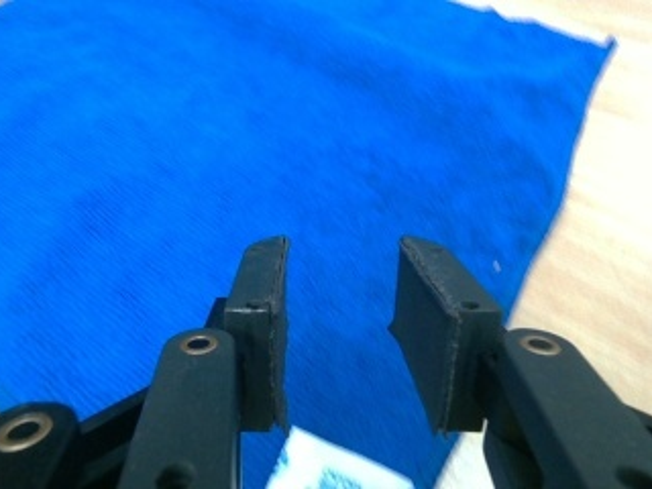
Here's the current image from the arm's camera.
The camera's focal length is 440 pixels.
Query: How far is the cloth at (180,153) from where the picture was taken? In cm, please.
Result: 18.5
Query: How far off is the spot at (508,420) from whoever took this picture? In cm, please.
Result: 6.6
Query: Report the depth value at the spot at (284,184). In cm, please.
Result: 17.8
